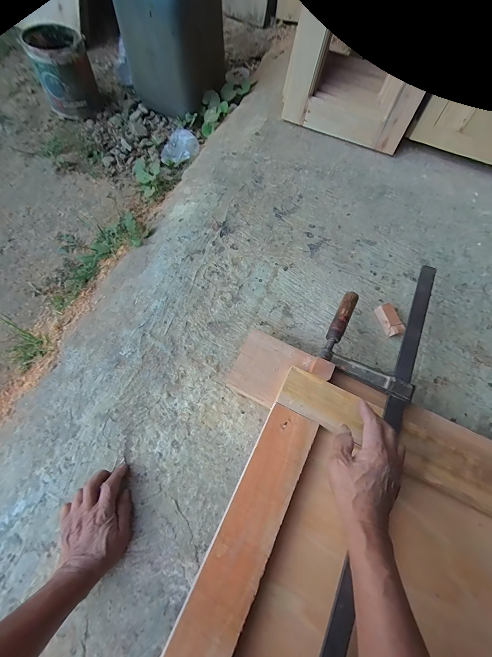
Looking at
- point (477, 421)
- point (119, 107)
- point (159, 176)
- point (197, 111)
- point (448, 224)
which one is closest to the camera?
point (477, 421)

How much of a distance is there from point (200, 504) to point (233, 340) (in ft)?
1.008

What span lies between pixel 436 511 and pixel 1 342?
36.87 inches

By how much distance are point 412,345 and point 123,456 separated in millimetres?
565

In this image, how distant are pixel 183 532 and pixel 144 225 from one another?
72.6cm

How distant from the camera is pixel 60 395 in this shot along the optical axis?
55.2cm

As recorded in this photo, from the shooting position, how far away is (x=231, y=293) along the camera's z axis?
24.42 inches

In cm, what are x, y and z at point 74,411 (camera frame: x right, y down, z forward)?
(-33.3, 16.1, 52.3)

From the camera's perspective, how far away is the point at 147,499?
47.2 centimetres

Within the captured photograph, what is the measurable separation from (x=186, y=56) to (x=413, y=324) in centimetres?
100.6

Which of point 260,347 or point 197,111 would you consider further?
point 197,111

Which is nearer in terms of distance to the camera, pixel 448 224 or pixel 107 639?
pixel 107 639

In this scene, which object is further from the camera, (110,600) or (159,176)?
(159,176)

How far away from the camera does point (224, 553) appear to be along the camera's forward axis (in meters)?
0.374

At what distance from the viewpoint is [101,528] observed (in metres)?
0.418

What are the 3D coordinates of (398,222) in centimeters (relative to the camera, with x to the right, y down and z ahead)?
(40.4, -27.9, 71.3)

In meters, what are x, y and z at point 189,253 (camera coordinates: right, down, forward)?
(-0.136, -0.180, 0.649)

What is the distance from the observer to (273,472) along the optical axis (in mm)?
411

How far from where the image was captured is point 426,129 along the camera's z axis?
74.9 cm

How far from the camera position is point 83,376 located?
55.7 cm

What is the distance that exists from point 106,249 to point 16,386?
399mm

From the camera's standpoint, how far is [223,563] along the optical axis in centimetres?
37.0

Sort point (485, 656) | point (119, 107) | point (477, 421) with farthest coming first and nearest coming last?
point (119, 107) → point (477, 421) → point (485, 656)
